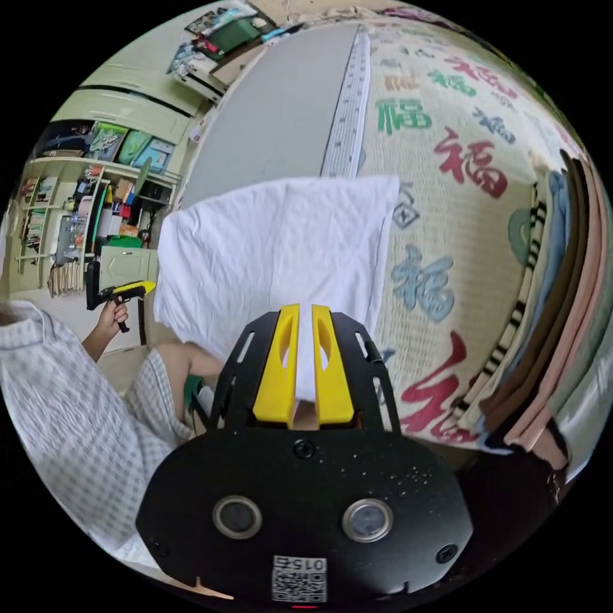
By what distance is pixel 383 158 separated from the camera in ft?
0.792

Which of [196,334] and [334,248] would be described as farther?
[196,334]

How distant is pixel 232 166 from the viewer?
37.2cm

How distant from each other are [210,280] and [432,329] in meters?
0.493

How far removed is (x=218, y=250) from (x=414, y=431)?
59.8 cm

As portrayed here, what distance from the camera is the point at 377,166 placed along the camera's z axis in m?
0.249

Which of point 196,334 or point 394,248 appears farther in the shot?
point 196,334

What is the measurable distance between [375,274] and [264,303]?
8.39 inches

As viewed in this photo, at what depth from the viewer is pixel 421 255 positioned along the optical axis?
24.0cm

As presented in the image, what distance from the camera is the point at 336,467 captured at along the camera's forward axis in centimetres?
4.0

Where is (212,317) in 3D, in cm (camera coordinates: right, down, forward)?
(-24.3, 1.3, 42.3)

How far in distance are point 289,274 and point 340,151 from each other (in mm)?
267

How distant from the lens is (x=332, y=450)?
4.4cm

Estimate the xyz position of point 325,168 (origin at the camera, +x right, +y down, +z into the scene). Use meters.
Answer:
(0.034, -0.272, 0.277)

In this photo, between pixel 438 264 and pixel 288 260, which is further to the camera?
pixel 288 260

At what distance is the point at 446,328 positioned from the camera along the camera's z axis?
23.5 cm

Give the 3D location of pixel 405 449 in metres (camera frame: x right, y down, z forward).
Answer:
(0.031, 0.044, 0.043)

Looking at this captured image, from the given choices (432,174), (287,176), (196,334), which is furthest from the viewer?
(196,334)

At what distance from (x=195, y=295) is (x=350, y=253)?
0.426m

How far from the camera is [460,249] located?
21.1 cm

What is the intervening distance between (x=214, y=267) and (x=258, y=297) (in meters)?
0.169

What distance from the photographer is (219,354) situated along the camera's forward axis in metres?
0.430

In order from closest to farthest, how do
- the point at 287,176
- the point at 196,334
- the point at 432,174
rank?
the point at 432,174
the point at 287,176
the point at 196,334
